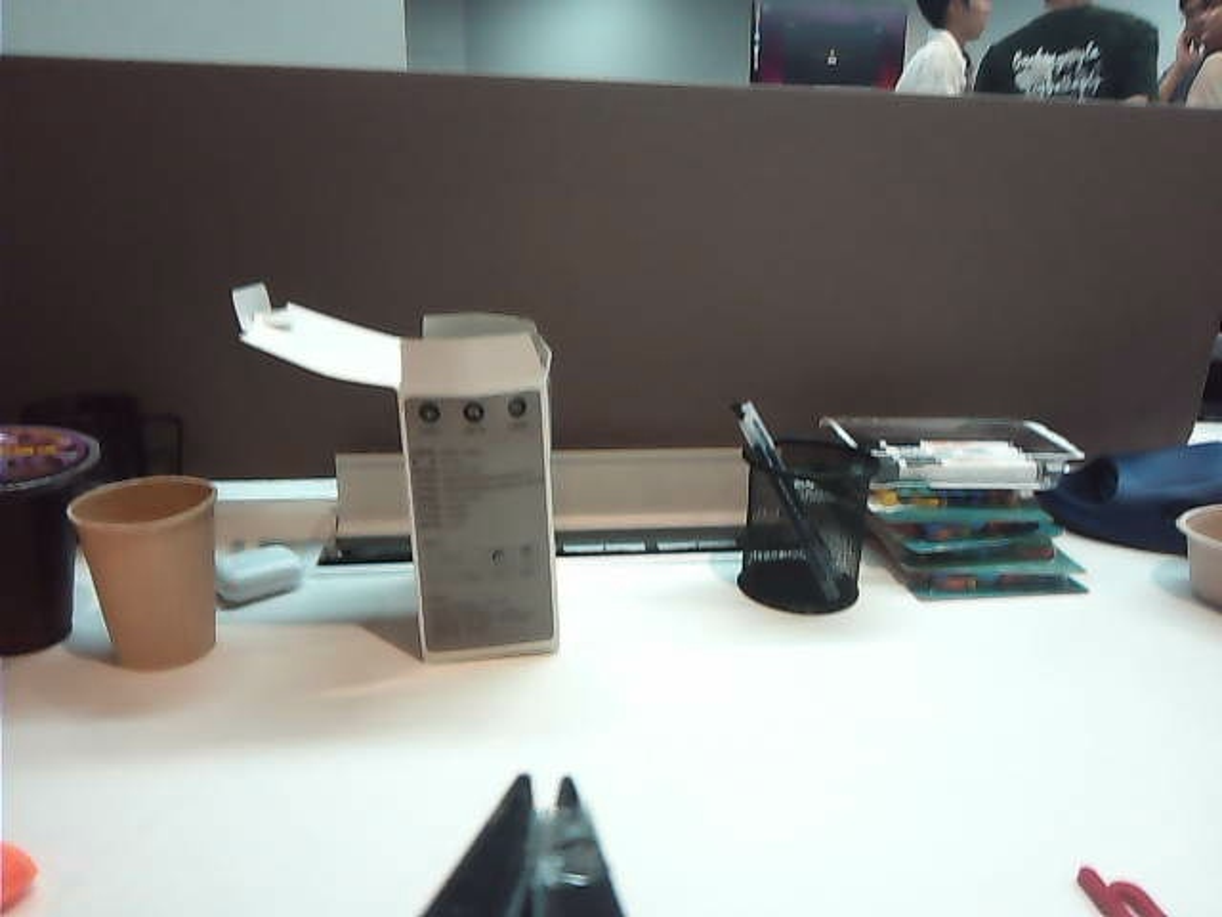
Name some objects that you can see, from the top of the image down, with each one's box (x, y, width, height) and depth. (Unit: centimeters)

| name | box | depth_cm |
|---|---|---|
| white cardboard box | [233, 285, 325, 376] | 45.7 |
| pen | [731, 401, 109, 203] | 57.3 |
| clear plastic box | [819, 416, 264, 75] | 69.0 |
| dark plastic cup | [0, 424, 99, 231] | 47.9 |
| black mesh pen holder | [737, 439, 139, 174] | 56.7 |
| dark blue cloth | [1039, 443, 183, 111] | 69.5 |
| brown paper cup | [67, 476, 149, 193] | 46.1 |
| stack of teal packets | [867, 485, 219, 115] | 62.6 |

